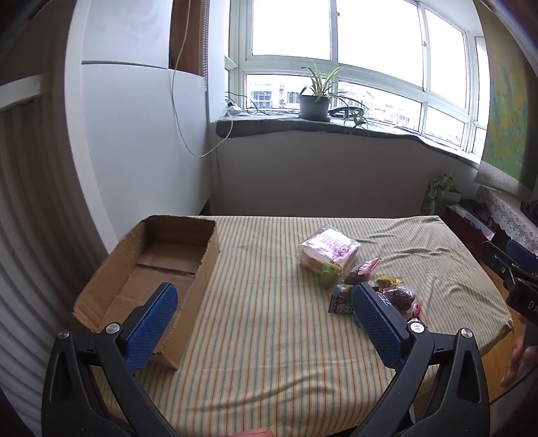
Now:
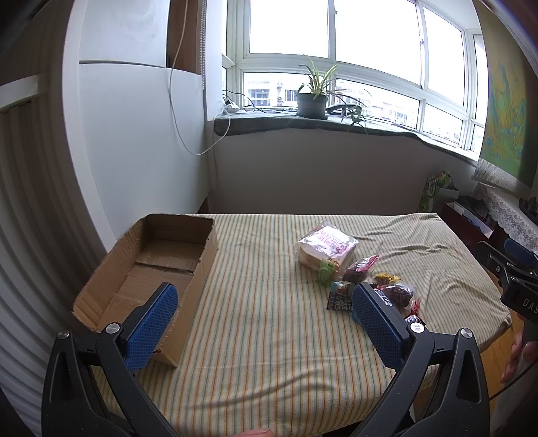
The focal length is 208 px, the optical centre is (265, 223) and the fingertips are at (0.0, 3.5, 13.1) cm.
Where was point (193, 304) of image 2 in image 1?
[194, 306]
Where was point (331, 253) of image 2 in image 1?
[333, 256]
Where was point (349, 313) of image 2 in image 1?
[351, 317]
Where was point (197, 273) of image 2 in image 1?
[199, 276]
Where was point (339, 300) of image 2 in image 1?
[341, 303]
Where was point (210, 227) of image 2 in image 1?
[212, 229]
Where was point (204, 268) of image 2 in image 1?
[205, 270]
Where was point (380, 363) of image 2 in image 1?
[382, 367]
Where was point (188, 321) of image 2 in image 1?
[190, 323]
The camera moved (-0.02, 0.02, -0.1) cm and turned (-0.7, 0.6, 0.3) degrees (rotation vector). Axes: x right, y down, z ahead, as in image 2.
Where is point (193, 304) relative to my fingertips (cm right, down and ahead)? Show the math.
Match in image 1: (194, 306)
Lens distortion: too large to triangulate
Depth by eye ≈ 26.0 cm
Right of the camera ≈ -9.9 cm
Down from the camera ≈ 11.1 cm
Offset = (right, down, depth) − fingertips = (-9.9, 11.1, 26.0) − (0.0, 3.5, 13.1) = (-9.9, 7.6, 12.9) cm
Between the fingers? no
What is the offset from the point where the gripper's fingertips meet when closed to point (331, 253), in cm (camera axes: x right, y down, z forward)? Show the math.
Match in image 1: (333, 256)
Lens distortion: small
Without the rotation = (333, 256) rotated by (0.7, -0.6, -0.3) degrees = (331, 253)
Parallax in x = 331 − 331 = 0 px, too small to triangulate
Depth by eye ≈ 32.7 cm
Right of the camera ≈ 10.9 cm
Down from the camera ≈ 4.9 cm
Offset = (right, down, depth) − fingertips = (10.9, 4.9, 32.7) − (0.0, 3.5, 13.1) = (10.9, 1.4, 19.6) cm
Between the fingers? no
